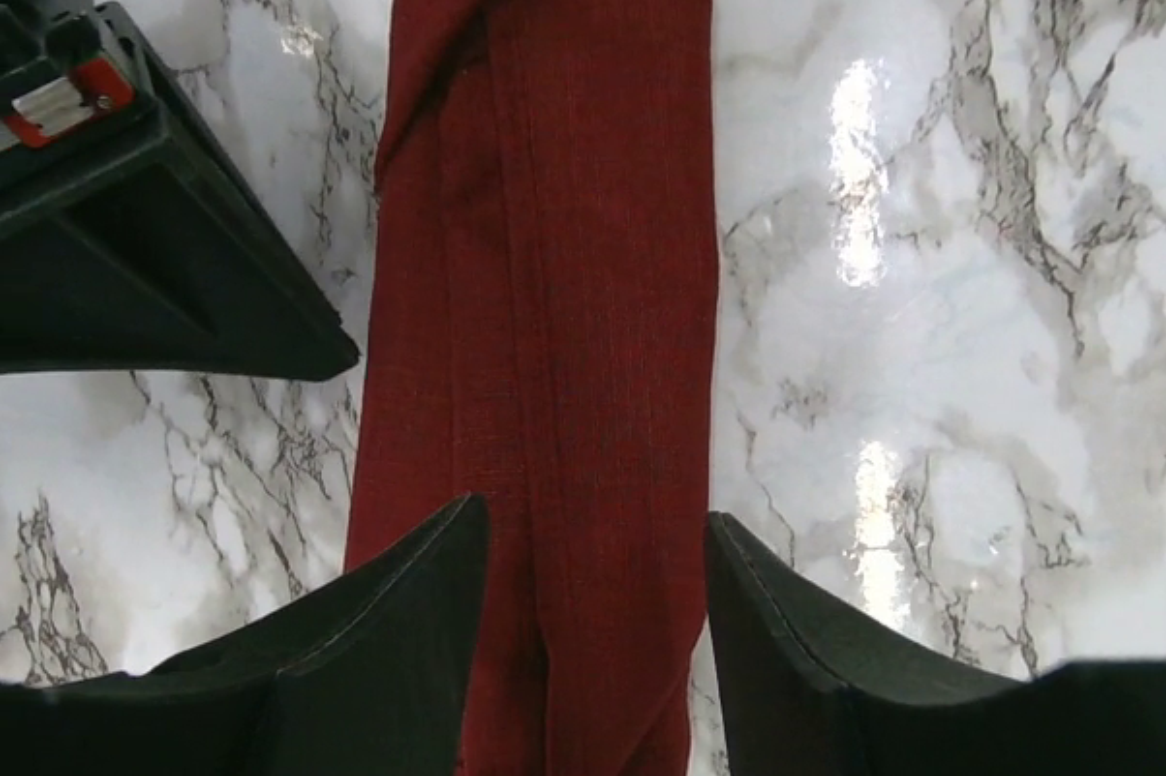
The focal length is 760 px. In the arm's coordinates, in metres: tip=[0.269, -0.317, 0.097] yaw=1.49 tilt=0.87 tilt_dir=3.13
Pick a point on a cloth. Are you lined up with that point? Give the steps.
Cloth: at (541, 357)
Spot straight below the gripper: (607, 509)
Offset right in the image ≈ -0.016 m
Offset up in the image ≈ 0.038 m
Image right, in the arm's axes = (cos(yaw), sin(yaw)) = (cos(1.49), sin(1.49)) = (0.081, 0.997)
Image up, in the arm's axes = (-sin(yaw), cos(yaw)) = (-0.997, 0.081)
Move = offset right × image right + offset up × image up = -0.016 × (0.081, 0.997) + 0.038 × (-0.997, 0.081) = (-0.039, -0.013) m
Goal = tip + move = (0.269, -0.317) + (-0.039, -0.013) = (0.230, -0.330) m
Length of the move = √((-0.039)² + (-0.013)²) = 0.041 m
Lined up (within 0.02 m)? 0.041 ≥ 0.02, so no
